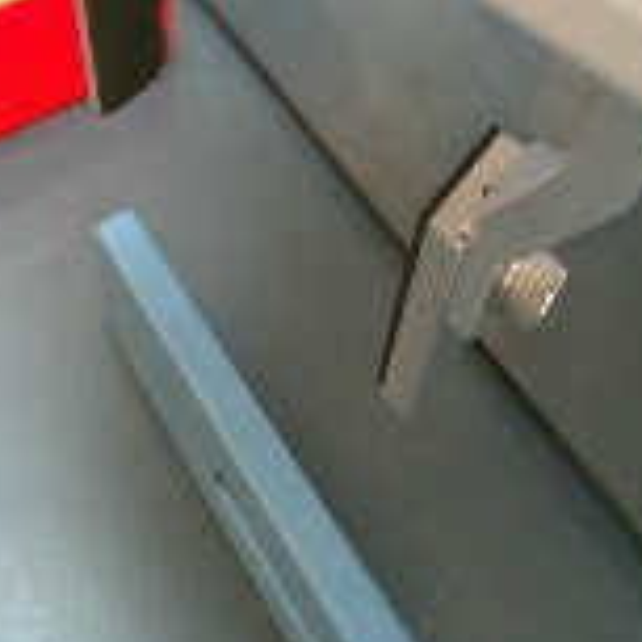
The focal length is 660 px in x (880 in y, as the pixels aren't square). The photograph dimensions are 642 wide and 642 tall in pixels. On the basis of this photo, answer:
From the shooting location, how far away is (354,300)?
0.915 ft

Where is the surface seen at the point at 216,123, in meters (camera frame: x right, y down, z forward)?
(-0.051, -0.072, 0.316)

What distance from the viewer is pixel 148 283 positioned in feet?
0.700

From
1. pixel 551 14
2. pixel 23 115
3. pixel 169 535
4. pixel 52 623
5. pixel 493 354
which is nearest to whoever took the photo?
pixel 551 14

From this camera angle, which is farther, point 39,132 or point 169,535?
point 39,132

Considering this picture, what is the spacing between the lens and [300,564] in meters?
0.179

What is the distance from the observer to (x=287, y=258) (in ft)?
0.927

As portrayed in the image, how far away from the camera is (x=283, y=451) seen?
0.194m

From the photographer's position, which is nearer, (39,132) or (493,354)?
(493,354)

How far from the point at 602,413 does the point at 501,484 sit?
0.039 meters

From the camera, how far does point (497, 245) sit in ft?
0.359

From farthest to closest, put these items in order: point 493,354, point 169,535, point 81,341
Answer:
point 493,354 > point 81,341 > point 169,535

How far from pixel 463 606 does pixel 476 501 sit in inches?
1.22

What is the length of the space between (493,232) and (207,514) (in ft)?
0.472

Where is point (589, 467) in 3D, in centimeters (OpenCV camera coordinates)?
(9.5, 4.0, 24.9)

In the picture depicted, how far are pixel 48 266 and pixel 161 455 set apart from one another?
0.082 m

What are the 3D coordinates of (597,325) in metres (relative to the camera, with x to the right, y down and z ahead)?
(0.098, 0.001, 0.250)

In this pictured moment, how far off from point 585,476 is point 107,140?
0.227 meters

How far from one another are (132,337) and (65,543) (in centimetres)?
5.8

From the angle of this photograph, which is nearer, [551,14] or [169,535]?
[551,14]

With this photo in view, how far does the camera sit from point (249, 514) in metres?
0.196

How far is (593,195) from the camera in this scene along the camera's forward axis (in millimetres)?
100

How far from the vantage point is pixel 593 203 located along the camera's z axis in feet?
0.329
